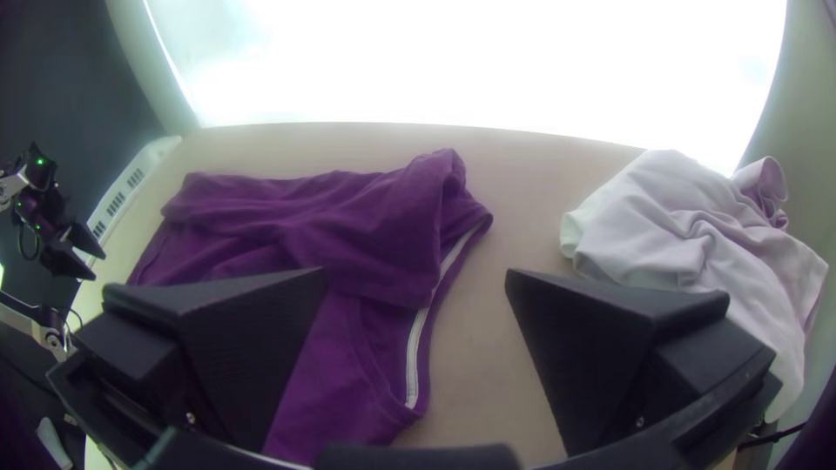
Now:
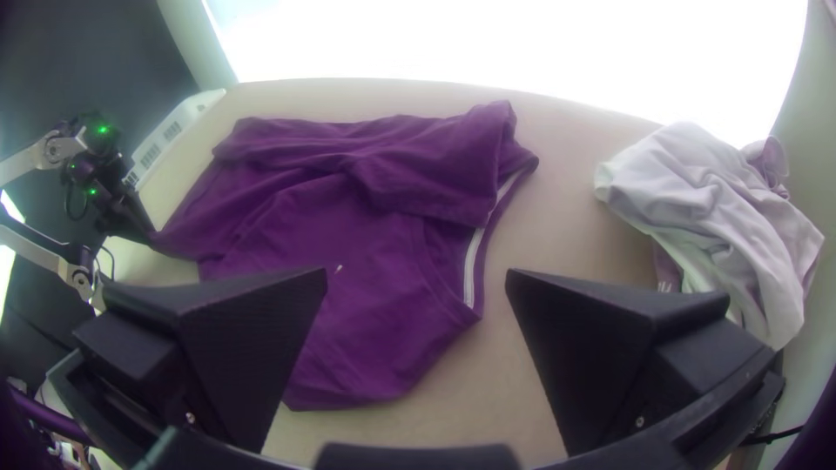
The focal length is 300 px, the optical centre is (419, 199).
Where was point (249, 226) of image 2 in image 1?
hidden
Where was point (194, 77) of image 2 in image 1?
[157, 117]
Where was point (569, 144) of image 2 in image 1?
[531, 188]
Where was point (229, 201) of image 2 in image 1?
[173, 272]
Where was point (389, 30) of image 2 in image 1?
[338, 65]
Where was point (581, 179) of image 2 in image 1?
[544, 233]
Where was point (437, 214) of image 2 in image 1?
[373, 294]
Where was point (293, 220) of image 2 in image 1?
hidden
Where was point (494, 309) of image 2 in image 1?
[439, 400]
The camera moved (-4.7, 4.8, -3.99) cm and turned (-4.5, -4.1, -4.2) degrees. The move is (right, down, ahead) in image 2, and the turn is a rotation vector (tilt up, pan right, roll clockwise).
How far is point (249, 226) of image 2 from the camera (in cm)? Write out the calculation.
Match in image 1: hidden, so can't triangulate
Depth: about 33.6 cm
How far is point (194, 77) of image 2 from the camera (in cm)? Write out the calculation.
Match in image 1: (157, 117)
Lens distortion: too large to triangulate
Depth: about 128.0 cm
